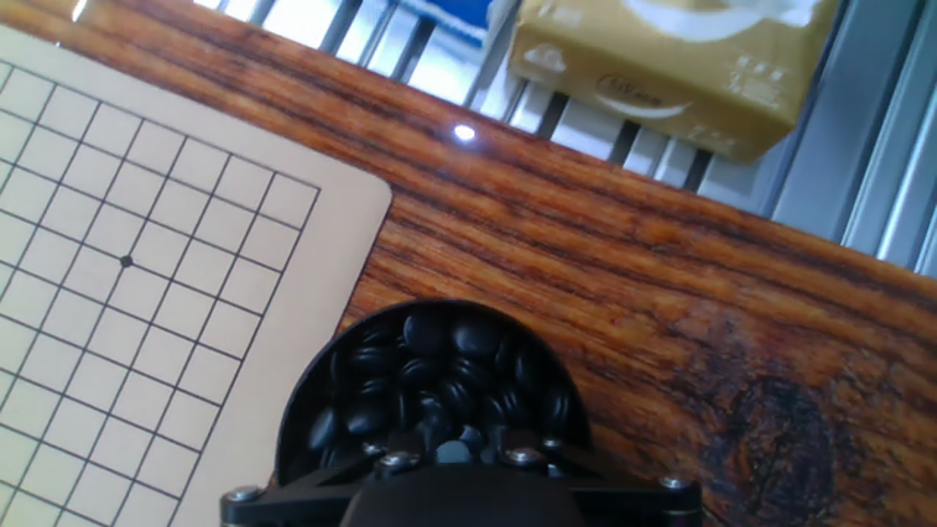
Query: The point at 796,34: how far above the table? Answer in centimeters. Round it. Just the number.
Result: 6
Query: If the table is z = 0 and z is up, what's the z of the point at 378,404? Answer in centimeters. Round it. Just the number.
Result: 4
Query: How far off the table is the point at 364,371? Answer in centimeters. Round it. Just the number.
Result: 4
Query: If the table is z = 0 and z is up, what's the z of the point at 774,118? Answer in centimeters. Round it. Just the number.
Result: 5
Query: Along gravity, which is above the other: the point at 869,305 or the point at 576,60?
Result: point at 576,60
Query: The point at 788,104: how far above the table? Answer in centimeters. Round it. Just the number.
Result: 5
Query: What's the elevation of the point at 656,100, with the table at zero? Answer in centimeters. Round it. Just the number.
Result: 3
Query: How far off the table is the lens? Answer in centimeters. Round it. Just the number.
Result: 32
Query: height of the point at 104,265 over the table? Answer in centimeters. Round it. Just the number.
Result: 0
